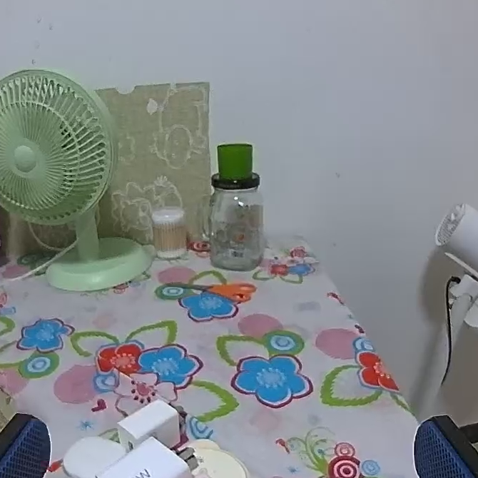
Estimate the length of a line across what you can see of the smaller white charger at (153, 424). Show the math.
Real size ≈ 5.0 cm
Edges: (118, 424), (180, 424)
Apparent size = 180 - 118 = 62 px
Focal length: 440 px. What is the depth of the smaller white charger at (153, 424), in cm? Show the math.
Distance = focal length · real size / apparent size = 440 · 5.0 / 62 = 35.5 cm
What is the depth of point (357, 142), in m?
0.738
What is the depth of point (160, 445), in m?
0.314
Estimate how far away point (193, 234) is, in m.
0.784
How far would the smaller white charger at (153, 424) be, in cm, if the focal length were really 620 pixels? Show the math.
Distance = focal length · real size / apparent size = 620 · 5.0 / 62 = 50.0 cm
